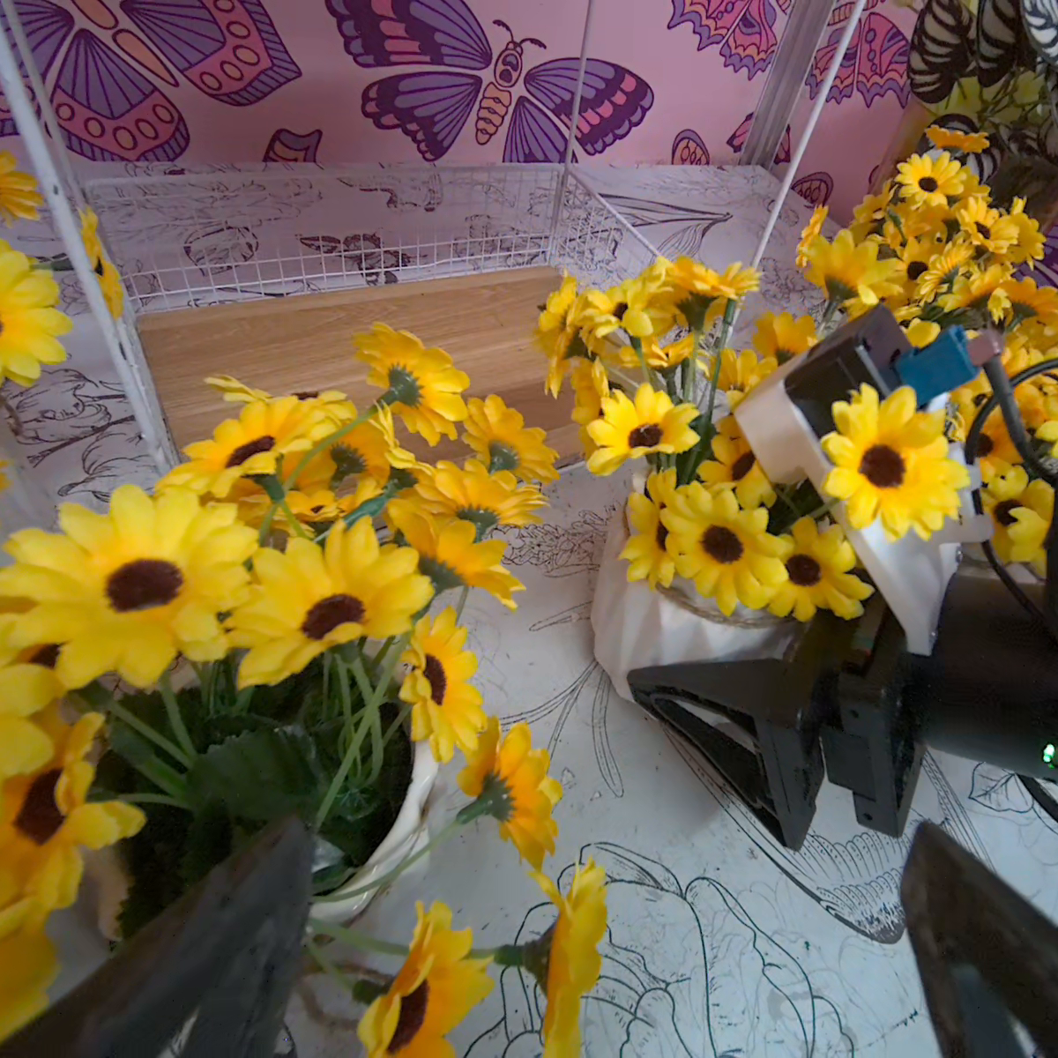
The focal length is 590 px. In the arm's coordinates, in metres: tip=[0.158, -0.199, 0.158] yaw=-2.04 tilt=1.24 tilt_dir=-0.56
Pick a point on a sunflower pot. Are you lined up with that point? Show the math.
Sunflower pot: at (659, 632)
Where the gripper would land if lowered vertically: (561, 916)
Offset right in the image ≈ 0.036 m
Offset up in the image ≈ 0.090 m
Image right, in the arm's axes = (cos(yaw), sin(yaw)) = (cos(-2.04), sin(-2.04)) = (-0.452, -0.892)
Image up, in the arm's axes = (-sin(yaw), cos(yaw)) = (0.892, -0.452)
Move = offset right × image right + offset up × image up = 0.036 × (-0.452, -0.892) + 0.090 × (0.892, -0.452) = (0.064, -0.073) m
Goal = tip + move = (0.158, -0.199) + (0.064, -0.073) = (0.222, -0.272) m
Distance to move = √(0.064² + (-0.073)²) = 0.097 m
Lined up (within 0.02 m)? 0.097 ≥ 0.02, so no
